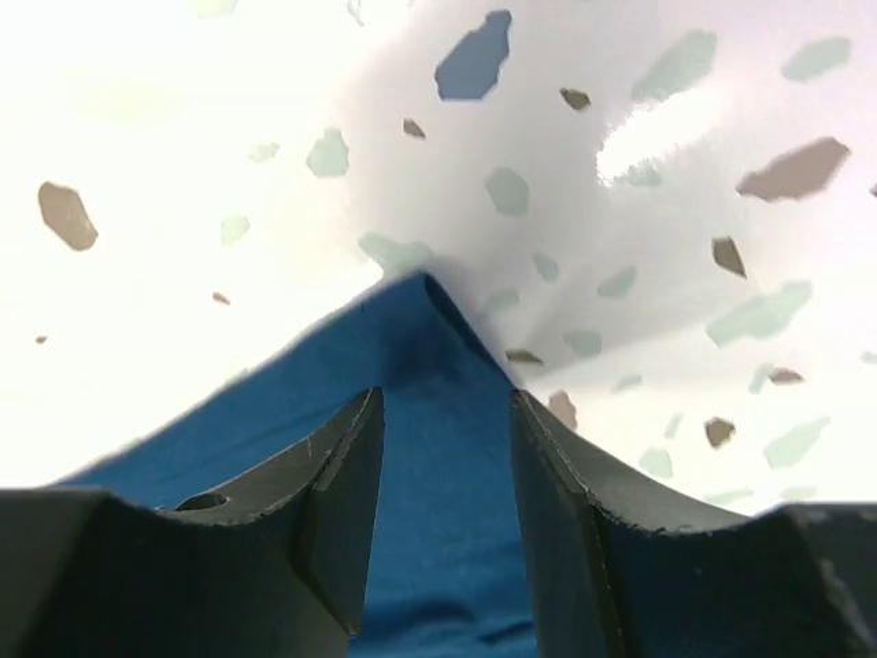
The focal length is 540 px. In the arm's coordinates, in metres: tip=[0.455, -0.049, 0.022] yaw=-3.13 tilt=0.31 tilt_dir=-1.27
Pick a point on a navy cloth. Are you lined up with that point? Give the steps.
Navy cloth: pixel (446, 595)
Spot straight below the gripper: (448, 380)
Offset right in the image ≈ -0.001 m
Offset up in the image ≈ -0.114 m
Image right, in the arm's axes = (cos(yaw), sin(yaw)) = (cos(-3.13), sin(-3.13)) = (-1.000, -0.012)
Image up, in the arm's axes = (-sin(yaw), cos(yaw)) = (0.012, -1.000)
Move = offset right × image right + offset up × image up = -0.001 × (-1.000, -0.012) + (-0.114) × (0.012, -1.000) = (0.000, 0.114) m
New position = tip + move = (0.455, -0.049) + (0.000, 0.114) = (0.455, 0.065) m
Distance to move = √(0.000² + 0.114²) = 0.114 m
Lined up (within 0.02 m)? 0.114 ≥ 0.02, so no
